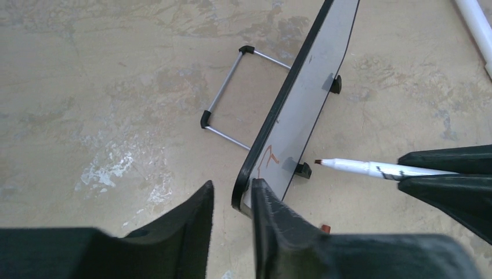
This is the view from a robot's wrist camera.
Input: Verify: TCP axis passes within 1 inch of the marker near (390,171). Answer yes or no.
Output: No
